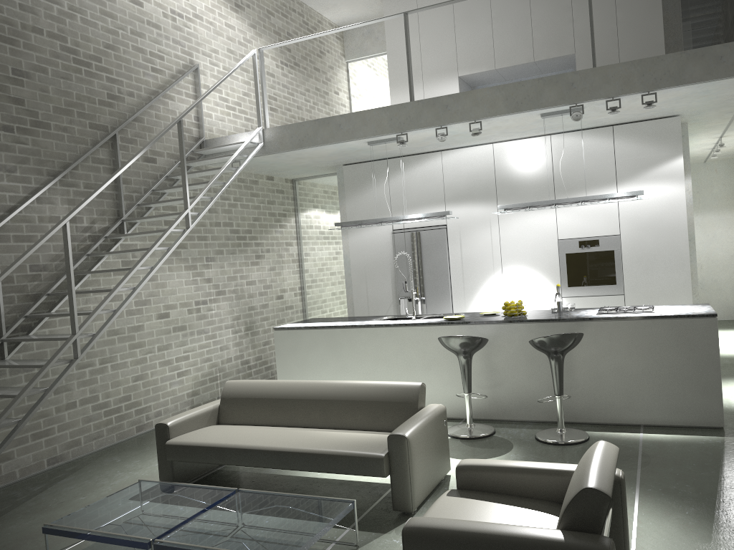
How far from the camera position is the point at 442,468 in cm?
457

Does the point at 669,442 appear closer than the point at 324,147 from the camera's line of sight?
Yes

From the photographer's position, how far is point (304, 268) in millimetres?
9881

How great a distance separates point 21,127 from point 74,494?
3216 mm

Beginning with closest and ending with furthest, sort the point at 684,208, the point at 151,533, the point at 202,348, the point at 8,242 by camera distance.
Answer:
the point at 151,533
the point at 8,242
the point at 684,208
the point at 202,348

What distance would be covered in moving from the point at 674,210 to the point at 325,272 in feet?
16.1

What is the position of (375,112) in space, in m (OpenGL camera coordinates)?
(0.10, 1.77, -6.93)

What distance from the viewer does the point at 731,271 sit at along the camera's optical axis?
469 inches

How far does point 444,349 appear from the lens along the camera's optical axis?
20.8 feet

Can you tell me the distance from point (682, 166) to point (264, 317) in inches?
220

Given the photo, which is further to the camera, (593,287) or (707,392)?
(593,287)

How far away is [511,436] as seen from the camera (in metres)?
5.62

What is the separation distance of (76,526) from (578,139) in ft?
21.1

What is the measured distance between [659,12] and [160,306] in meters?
7.84

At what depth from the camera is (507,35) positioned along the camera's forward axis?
9866 mm

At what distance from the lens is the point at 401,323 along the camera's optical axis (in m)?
6.52

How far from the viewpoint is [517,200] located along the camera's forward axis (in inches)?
308

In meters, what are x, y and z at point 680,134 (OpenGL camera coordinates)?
(3.48, 1.56, -7.06)

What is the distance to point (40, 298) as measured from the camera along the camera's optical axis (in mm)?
5675

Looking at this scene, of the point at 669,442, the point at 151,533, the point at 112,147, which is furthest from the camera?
the point at 112,147

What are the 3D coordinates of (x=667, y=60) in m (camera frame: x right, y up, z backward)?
(2.71, 1.94, -5.73)

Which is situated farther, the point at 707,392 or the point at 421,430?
the point at 707,392

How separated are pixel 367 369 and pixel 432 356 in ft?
2.44
